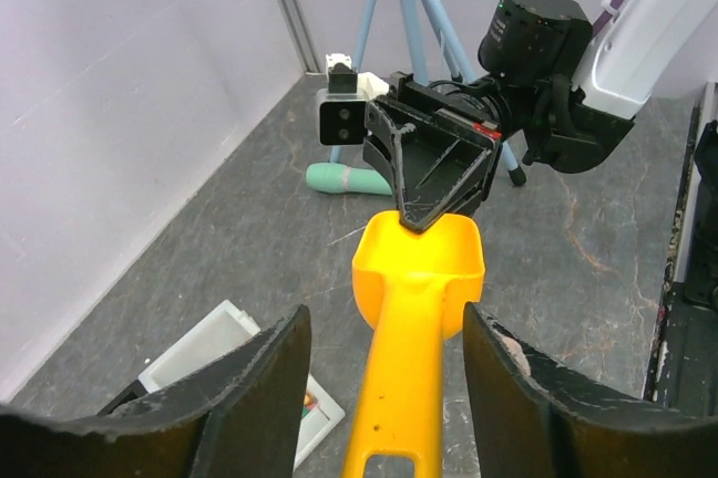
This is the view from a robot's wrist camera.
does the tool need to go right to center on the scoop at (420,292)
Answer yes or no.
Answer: yes
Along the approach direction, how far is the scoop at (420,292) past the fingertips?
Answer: 0.024 metres
